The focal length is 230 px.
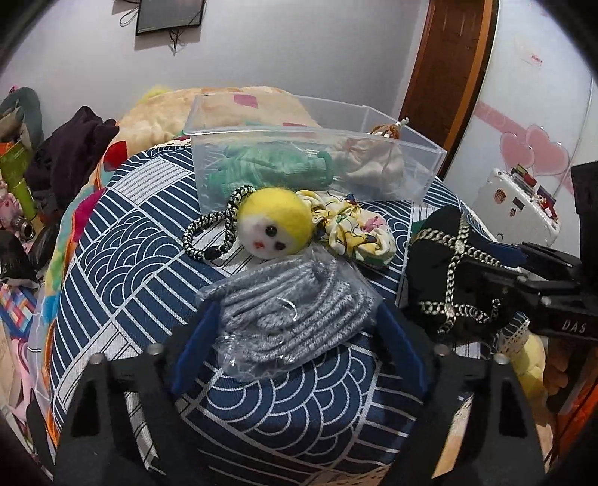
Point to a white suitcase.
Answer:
[519, 202]

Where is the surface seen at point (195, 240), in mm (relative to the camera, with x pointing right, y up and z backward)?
(-76, 1, -156)

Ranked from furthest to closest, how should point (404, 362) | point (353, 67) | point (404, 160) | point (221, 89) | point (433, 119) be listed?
point (433, 119)
point (353, 67)
point (221, 89)
point (404, 160)
point (404, 362)

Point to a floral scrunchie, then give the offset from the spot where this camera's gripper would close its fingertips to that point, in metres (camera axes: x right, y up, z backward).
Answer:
(355, 228), offset (0.037, 0.044, -0.017)

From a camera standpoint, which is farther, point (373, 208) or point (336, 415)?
point (373, 208)

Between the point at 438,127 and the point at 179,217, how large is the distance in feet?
7.118

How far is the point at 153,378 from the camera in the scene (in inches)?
2.08

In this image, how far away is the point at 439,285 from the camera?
0.374 ft

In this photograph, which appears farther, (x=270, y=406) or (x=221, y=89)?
(x=221, y=89)

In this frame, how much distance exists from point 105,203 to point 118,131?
1.706 ft

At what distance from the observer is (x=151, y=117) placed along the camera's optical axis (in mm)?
513

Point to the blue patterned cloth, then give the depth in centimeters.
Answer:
(123, 243), 13.7 centimeters

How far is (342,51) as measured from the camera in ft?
4.281

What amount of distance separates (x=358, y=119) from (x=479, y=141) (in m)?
1.133

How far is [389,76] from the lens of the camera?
1.625m

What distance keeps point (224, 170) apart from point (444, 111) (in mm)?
2136

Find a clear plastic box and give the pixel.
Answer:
(310,164)

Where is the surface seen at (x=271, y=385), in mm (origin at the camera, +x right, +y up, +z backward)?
(-13, -71, -96)

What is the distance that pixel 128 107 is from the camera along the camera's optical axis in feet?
3.110

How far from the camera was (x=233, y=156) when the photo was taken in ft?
0.475

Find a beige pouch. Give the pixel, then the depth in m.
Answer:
(373, 164), 0.193 m

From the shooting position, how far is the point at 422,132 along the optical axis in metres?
1.750
